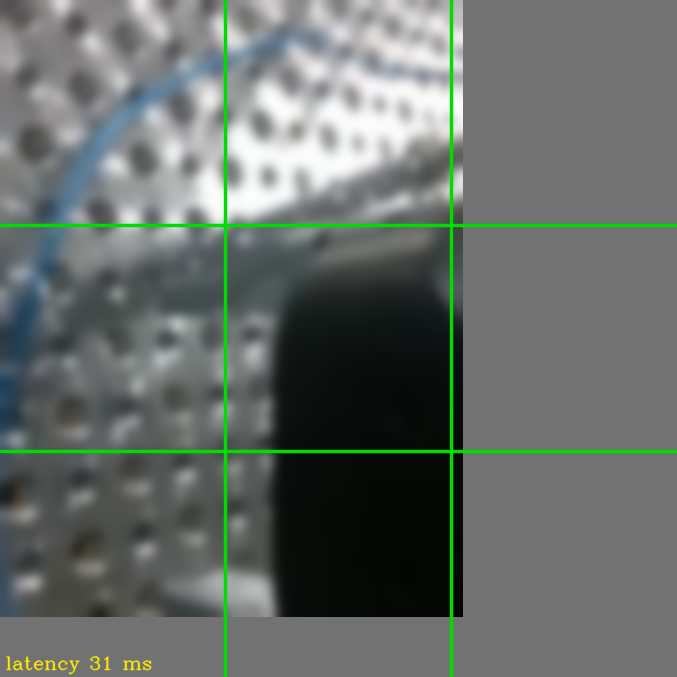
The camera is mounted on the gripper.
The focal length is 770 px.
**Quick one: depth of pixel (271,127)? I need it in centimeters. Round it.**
22 cm

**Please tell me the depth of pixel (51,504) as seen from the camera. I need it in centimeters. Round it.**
15 cm

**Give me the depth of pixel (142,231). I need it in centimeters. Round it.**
18 cm

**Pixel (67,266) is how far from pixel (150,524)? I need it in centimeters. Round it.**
6 cm

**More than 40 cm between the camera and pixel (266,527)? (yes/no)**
no

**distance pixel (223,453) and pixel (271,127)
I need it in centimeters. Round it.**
9 cm

